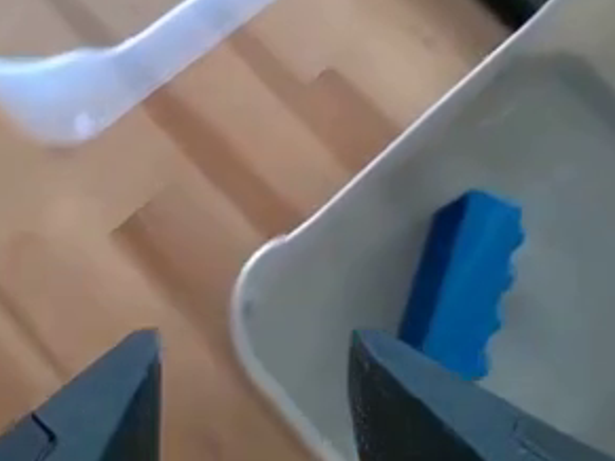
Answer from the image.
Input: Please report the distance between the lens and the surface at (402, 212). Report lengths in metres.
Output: 0.277 m
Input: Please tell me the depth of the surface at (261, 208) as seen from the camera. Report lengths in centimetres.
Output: 26.8 cm
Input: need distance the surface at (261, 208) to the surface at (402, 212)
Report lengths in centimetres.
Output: 5.5 cm
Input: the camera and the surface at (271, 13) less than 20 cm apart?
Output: no
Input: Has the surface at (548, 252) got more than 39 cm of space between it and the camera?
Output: no
